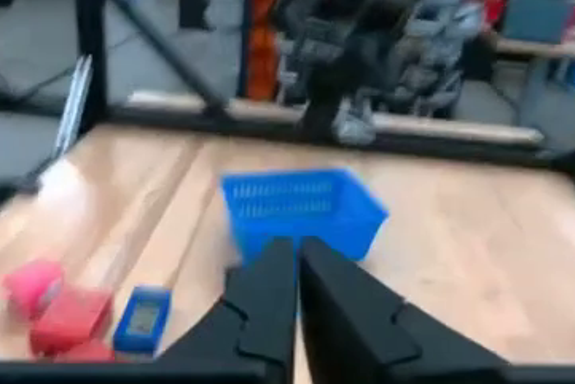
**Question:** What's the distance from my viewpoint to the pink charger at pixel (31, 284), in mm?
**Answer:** 426mm

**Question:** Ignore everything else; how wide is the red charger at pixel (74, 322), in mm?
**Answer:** 57mm

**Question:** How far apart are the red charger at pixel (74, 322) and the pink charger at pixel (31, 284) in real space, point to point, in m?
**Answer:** 0.060m

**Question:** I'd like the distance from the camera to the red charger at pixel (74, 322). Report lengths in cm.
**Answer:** 39.4cm

